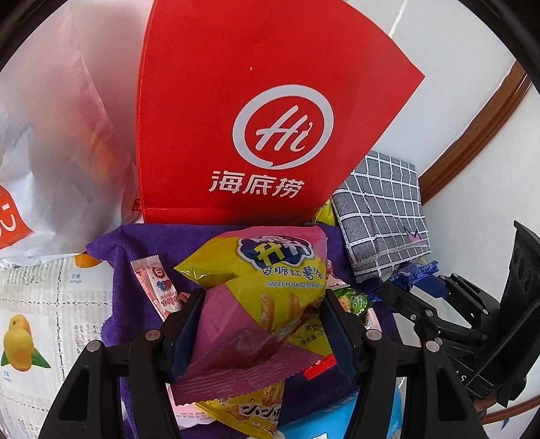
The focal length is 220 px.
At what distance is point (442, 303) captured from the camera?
37.9 centimetres

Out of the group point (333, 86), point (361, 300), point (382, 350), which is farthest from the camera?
point (361, 300)

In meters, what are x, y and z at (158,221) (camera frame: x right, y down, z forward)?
(-0.116, 0.001, 0.203)

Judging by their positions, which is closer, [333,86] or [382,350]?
[382,350]

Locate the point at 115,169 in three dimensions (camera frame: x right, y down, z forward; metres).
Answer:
(-0.147, -0.052, 0.165)

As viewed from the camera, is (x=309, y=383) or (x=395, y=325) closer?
(x=309, y=383)

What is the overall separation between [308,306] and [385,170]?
0.397 m

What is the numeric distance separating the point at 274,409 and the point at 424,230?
50.9 centimetres

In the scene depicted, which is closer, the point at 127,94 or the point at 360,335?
the point at 360,335

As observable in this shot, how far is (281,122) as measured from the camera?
0.153m

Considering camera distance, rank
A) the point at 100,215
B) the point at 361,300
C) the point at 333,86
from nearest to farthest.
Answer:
the point at 333,86
the point at 100,215
the point at 361,300

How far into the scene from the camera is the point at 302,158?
0.630ft

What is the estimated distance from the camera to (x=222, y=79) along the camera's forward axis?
11.2 centimetres

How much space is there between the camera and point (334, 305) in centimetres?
9.6

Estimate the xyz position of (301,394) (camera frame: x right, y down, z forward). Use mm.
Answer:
(35, 178, 165)

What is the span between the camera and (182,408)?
0.368ft

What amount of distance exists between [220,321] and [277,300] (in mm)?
28

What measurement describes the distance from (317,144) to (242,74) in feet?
0.311

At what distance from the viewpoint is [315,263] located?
110mm

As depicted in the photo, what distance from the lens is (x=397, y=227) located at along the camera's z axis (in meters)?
0.360

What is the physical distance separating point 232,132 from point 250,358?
147 millimetres

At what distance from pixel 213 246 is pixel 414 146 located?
0.517m

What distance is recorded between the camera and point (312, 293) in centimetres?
10.0
